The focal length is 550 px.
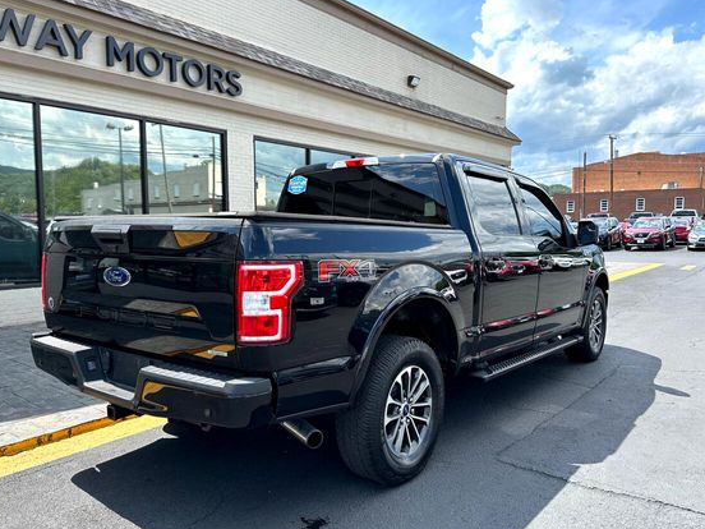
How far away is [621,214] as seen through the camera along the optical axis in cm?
6838

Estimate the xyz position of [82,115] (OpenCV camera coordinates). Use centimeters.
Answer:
(-388, -213, 790)

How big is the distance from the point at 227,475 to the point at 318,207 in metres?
2.22

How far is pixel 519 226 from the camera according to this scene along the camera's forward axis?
15.6 ft

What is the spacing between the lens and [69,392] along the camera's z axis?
4783mm

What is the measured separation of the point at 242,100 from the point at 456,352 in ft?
24.8

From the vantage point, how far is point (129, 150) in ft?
28.0

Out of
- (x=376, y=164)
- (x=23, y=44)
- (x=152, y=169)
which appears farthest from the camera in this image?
(x=152, y=169)

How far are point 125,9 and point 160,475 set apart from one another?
733 cm

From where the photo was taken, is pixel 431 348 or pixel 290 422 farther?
pixel 431 348

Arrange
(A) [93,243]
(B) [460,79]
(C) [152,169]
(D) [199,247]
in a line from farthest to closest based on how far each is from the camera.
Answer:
1. (B) [460,79]
2. (C) [152,169]
3. (A) [93,243]
4. (D) [199,247]

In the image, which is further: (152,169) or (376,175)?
(152,169)

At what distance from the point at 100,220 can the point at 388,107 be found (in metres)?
11.0

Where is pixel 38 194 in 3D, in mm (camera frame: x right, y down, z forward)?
(-4307, -955, 7520)

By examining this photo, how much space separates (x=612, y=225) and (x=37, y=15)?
1124 inches

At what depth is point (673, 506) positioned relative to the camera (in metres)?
3.08

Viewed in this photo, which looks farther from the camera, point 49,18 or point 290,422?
point 49,18

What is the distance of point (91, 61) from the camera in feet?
25.4

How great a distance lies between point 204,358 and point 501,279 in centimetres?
243

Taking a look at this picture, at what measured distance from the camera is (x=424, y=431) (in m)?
3.50

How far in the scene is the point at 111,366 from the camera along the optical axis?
315 centimetres

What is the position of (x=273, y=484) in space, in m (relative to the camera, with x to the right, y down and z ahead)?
(-0.47, 1.33, 3.30)

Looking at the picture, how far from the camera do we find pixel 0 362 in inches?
223
